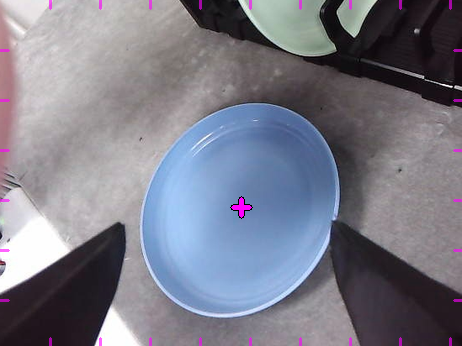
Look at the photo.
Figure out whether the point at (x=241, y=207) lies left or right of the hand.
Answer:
right
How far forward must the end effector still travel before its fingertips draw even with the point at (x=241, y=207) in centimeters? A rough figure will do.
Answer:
21
